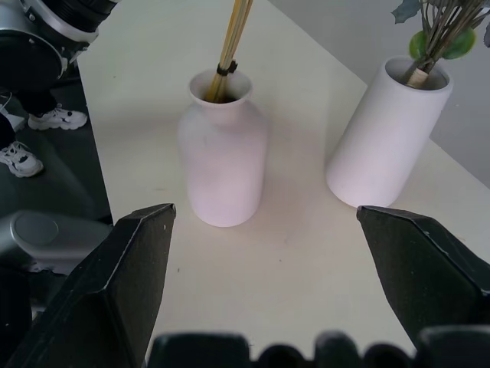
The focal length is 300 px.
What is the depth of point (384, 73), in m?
0.236
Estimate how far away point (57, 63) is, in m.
0.274
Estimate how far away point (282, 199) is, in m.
0.327
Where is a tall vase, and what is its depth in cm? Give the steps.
Pixel: (387, 138)
Endpoints: (353, 114), (421, 150)
Size in the image = sqrt((421 - 353)^2 + (150 - 114)^2) = 77 px
Actual size: about 6.6 cm
Distance = focal length * actual size / size in the image = 300 * 6.6 / 77 = 25.7 cm
